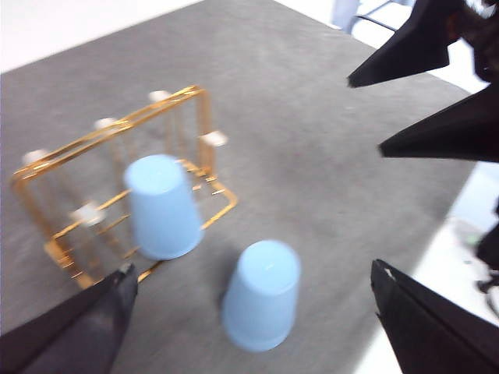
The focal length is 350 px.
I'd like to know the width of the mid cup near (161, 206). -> Just about 6.9cm.
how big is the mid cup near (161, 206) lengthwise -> I'd put the mid cup near (161, 206) at 12.6cm.
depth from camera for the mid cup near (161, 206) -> Estimated at 36.3cm.
